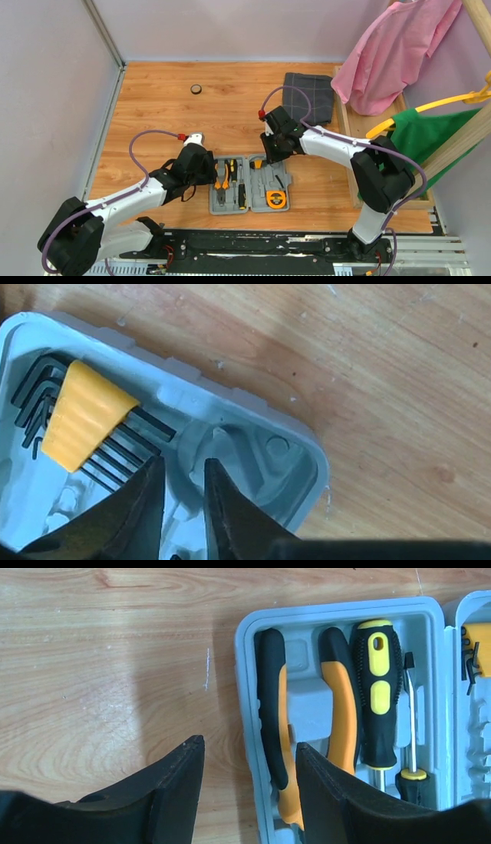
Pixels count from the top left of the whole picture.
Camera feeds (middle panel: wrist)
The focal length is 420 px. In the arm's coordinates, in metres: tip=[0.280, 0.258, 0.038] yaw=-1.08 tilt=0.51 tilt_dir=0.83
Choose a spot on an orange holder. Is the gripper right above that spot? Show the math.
Orange holder: at (83, 416)
Spot straight below the gripper: (188, 456)
Gap right in the picture ≈ -0.036 m
Gap up in the picture ≈ 0.017 m
Picture right, in the arm's axes = (cos(yaw), sin(yaw)) = (cos(-1.08), sin(-1.08)) = (0.471, -0.882)
Picture up, in the arm's axes = (-sin(yaw), cos(yaw)) = (0.882, 0.471)
Move = gap right * picture right + gap up * picture up = -0.036 * (0.471, -0.882) + 0.017 * (0.882, 0.471) = (-0.002, 0.040) m
New position = tip + move = (0.280, 0.258) + (-0.002, 0.040) = (0.278, 0.298) m
Distance to move = sqrt((-0.002)^2 + 0.040^2) = 0.040 m
Lined up (within 0.02 m)? 0.040 >= 0.02, so no
